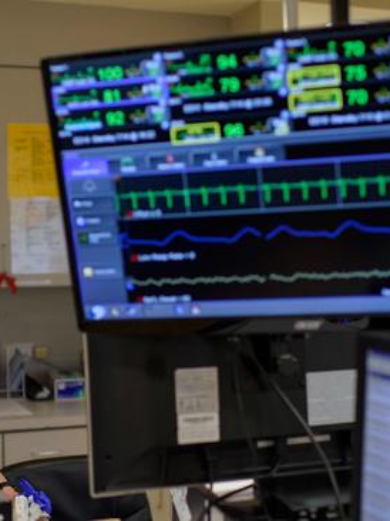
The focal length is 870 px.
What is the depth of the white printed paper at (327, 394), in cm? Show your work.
Edge pixels: (331, 370), (331, 425)
True span ~ 8.6 cm
Span in the image = 425 - 370 = 55 px
Distance = focal length * true span / span in the image = 870 * 8.6 / 55 = 136.0 cm
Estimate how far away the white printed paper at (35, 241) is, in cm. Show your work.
Edge pixels: (38, 197), (38, 275)
True span ~ 36.9 cm
Span in the image = 275 - 197 = 78 px
Distance = focal length * true span / span in the image = 870 * 36.9 / 78 = 411.6 cm
